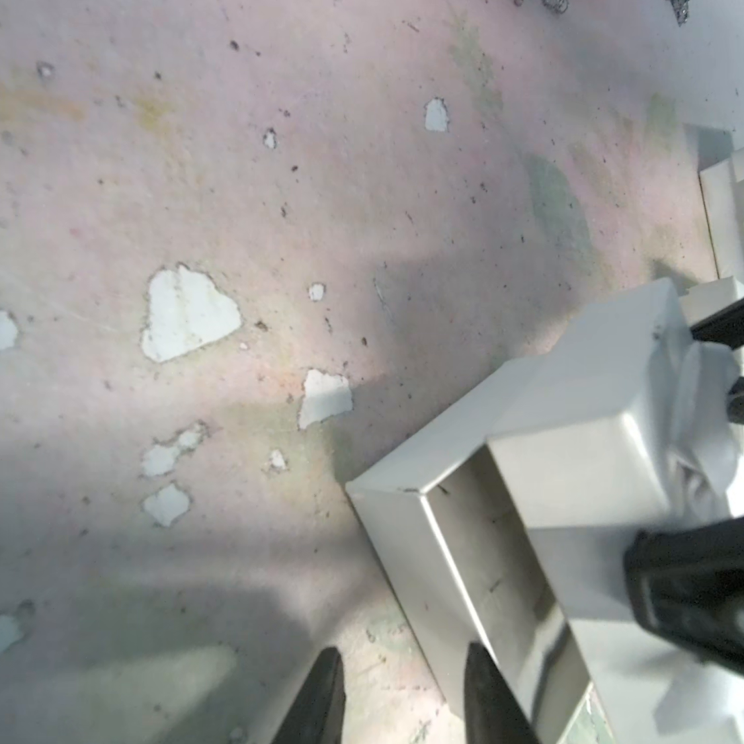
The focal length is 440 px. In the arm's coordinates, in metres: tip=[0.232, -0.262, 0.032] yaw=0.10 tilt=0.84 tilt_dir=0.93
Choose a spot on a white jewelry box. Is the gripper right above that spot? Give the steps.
White jewelry box: at (402, 524)
Where the gripper would land: (360, 626)
Error right in the picture: about 0.000 m
Error up in the picture: about 0.025 m
Picture right, in the arm's axes = (cos(yaw), sin(yaw)) = (cos(0.10), sin(0.10)) = (0.995, 0.100)
Picture up, in the arm's axes = (-sin(yaw), cos(yaw)) = (-0.100, 0.995)
Move = error right * picture right + error up * picture up = 0.000 * (0.995, 0.100) + 0.025 * (-0.100, 0.995) = (-0.003, 0.025) m
Goal = tip + move = (0.232, -0.262) + (-0.003, 0.025) = (0.229, -0.237) m
Distance to move = sqrt((-0.003)^2 + 0.025^2) = 0.025 m
Lined up (within 0.02 m)? 0.025 >= 0.02, so no
